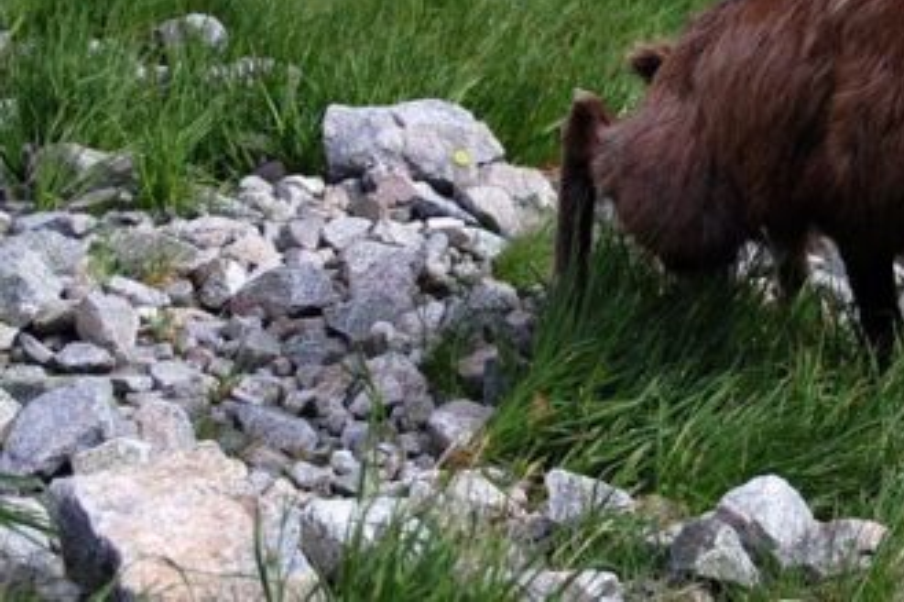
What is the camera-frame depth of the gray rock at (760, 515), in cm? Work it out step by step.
Edges: (731, 489), (796, 561)
Physical size across the view ~ 17.4 cm
Apparent size = sqrt((796 - 731)**2 + (561 - 489)**2) = 97 px
Focal length ~ 4000 px
Distance = focal length * physical size / apparent size = 4000 * 17.4 / 97 = 717.5 cm
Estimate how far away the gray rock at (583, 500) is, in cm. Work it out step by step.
Edges: (544, 503), (635, 501)
Physical size across the view ~ 16.7 cm
Apparent size = sqrt((635 - 544)**2 + (503 - 501)**2) = 91 px
Distance = focal length * physical size / apparent size = 4000 * 16.7 / 91 = 734.1 cm
